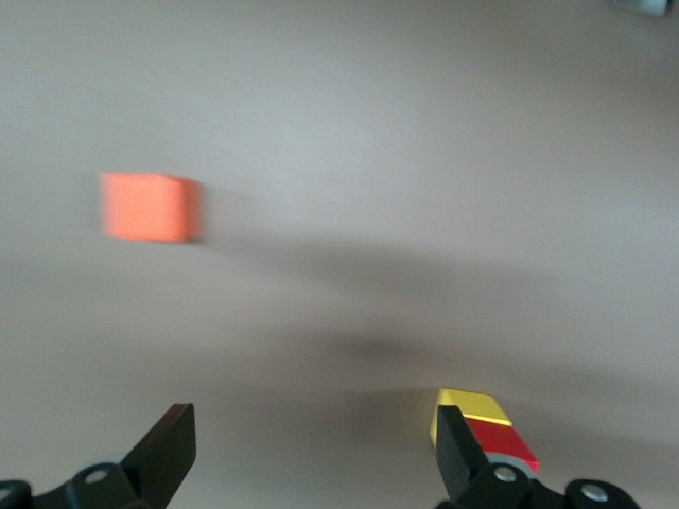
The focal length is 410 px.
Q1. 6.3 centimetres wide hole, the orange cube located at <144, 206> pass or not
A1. Yes

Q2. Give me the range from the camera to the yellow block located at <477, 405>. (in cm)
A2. About 36.3 centimetres

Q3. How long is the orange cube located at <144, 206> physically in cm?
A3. About 8.9 centimetres

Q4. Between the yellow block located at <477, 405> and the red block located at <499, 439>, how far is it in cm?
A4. About 5.0 centimetres

